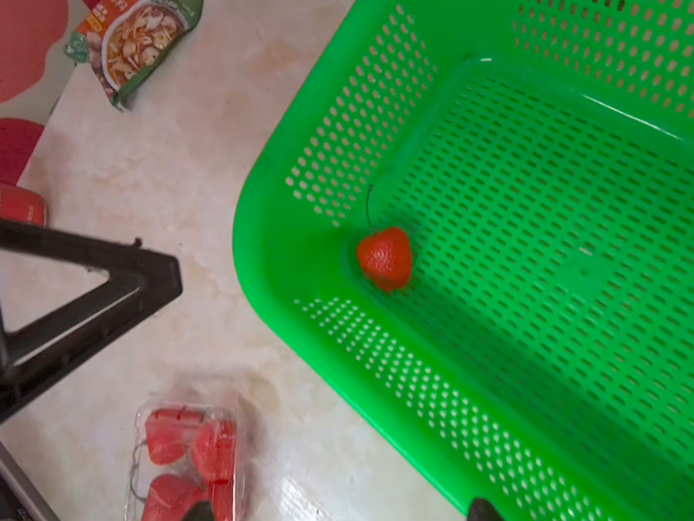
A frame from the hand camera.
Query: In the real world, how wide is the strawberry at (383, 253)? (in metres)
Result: Maybe 0.036 metres.
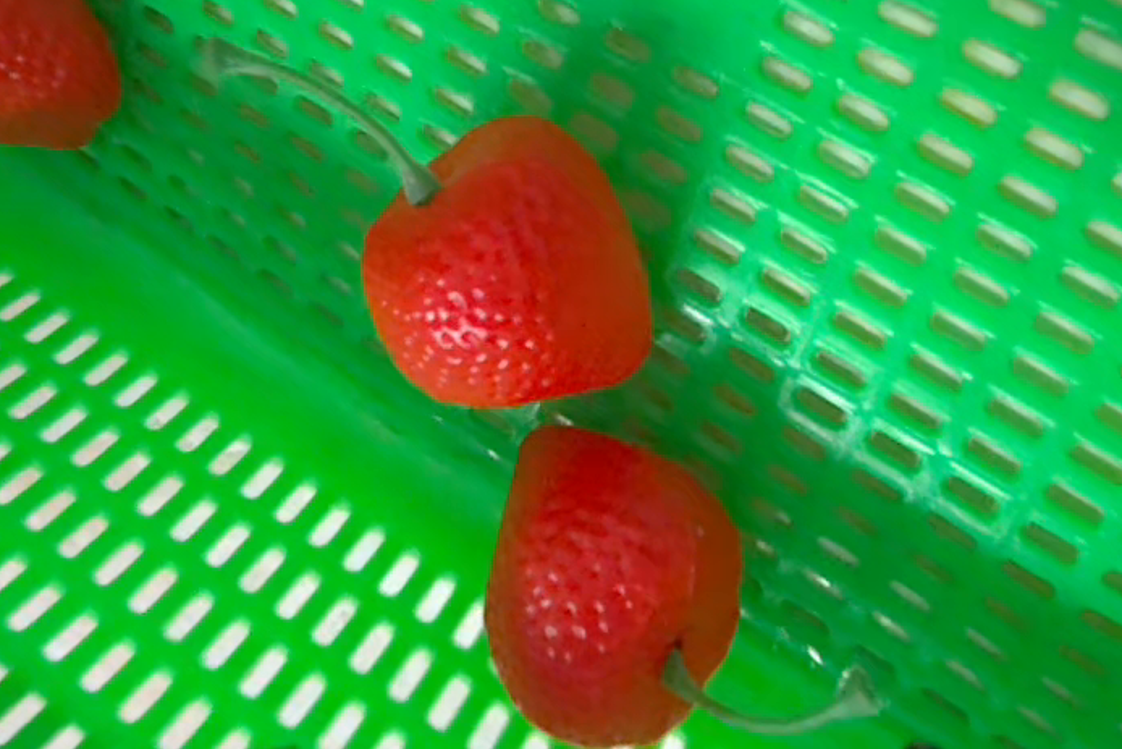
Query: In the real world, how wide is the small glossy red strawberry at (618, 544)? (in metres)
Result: Maybe 0.037 metres.
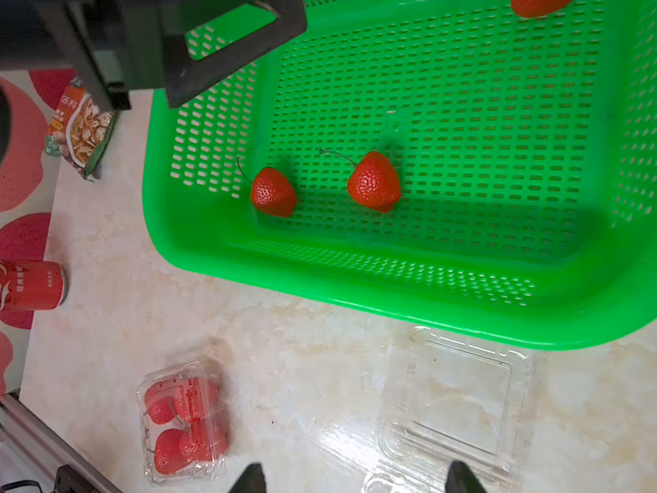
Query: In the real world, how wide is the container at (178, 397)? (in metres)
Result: Maybe 0.091 metres.
